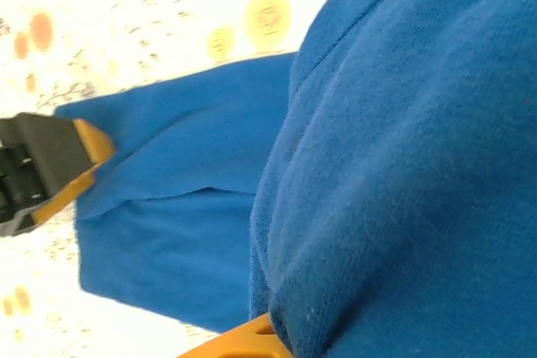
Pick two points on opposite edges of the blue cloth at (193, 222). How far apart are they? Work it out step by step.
True span ≈ 19.3 cm
Edges: (174, 80), (208, 327)
Apparent span = sqrt((208 - 174)^2 + (327 - 80)^2) = 249 px
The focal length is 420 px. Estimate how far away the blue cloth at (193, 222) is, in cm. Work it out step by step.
Depth = focal length * true span / apparent span = 420 * 19.3 / 249 = 32.6 cm
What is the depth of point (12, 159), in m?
0.272
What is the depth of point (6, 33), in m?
0.424
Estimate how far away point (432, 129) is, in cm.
5.9
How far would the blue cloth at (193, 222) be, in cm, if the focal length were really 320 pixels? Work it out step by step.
Depth = focal length * true span / apparent span = 320 * 19.3 / 249 = 24.8 cm
